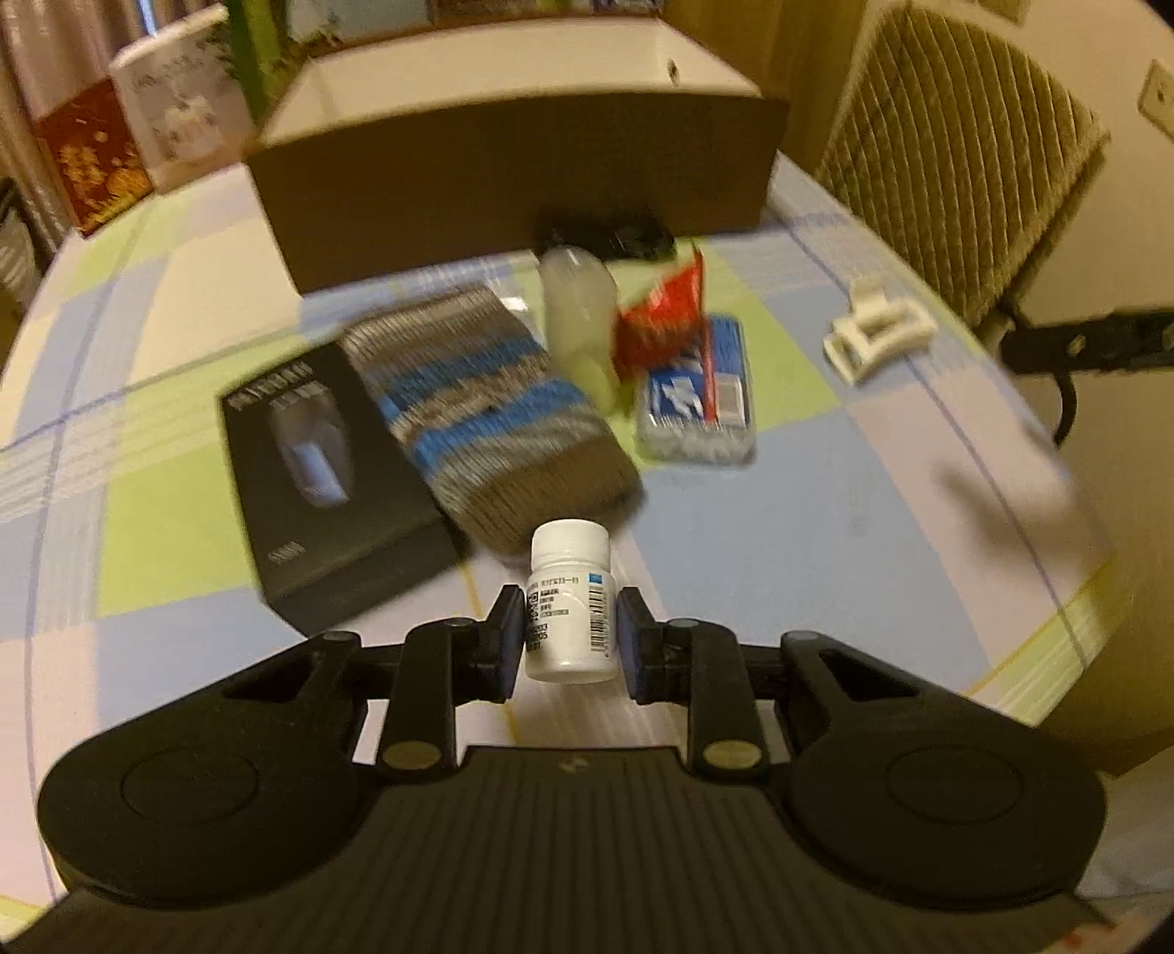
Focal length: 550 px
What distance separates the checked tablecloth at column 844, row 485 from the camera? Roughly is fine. 265 millimetres.
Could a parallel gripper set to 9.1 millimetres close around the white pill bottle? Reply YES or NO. NO.
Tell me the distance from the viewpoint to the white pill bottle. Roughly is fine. 136 millimetres.
